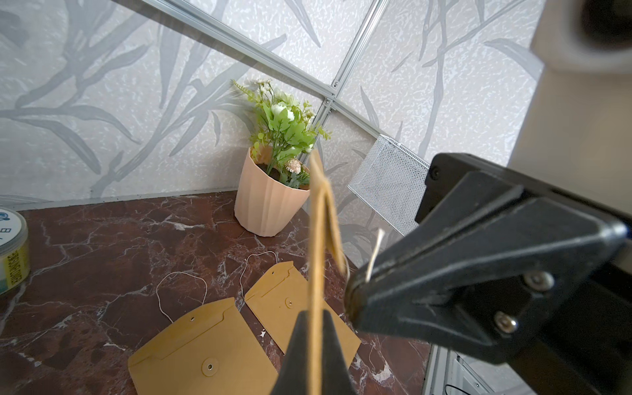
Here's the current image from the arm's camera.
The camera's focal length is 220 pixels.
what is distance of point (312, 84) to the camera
693 millimeters
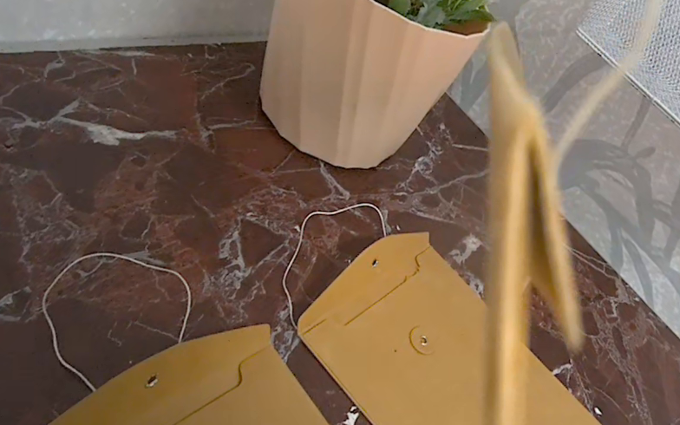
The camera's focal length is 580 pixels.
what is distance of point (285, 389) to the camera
442 millimeters
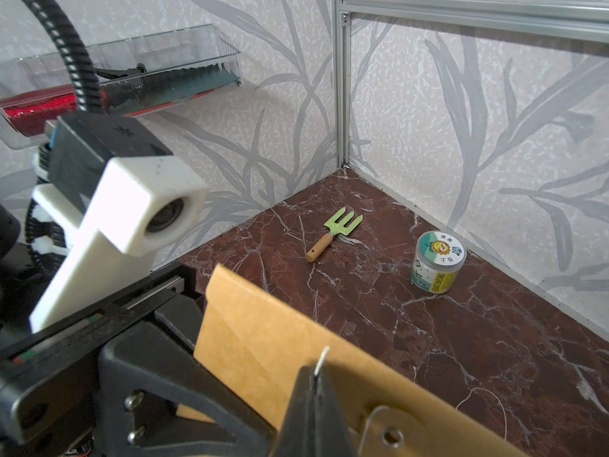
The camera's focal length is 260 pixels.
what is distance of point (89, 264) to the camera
104 millimeters
